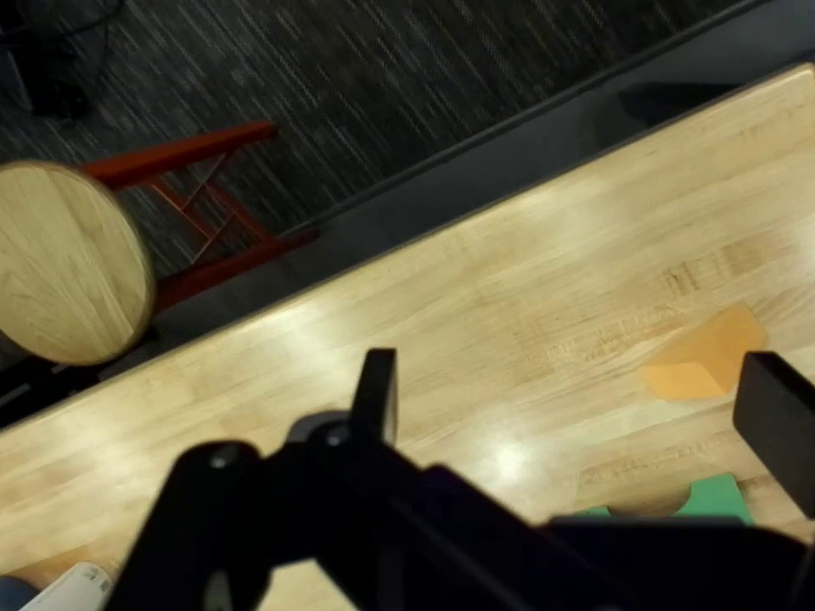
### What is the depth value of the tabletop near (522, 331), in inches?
I'd say 21.6 in.

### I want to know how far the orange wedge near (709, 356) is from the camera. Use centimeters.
Maybe 48.1 cm.

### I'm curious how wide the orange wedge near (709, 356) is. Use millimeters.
I'd put it at 59 mm.

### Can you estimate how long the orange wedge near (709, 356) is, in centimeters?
close to 10.1 cm

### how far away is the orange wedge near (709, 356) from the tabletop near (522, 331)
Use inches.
6.0 in

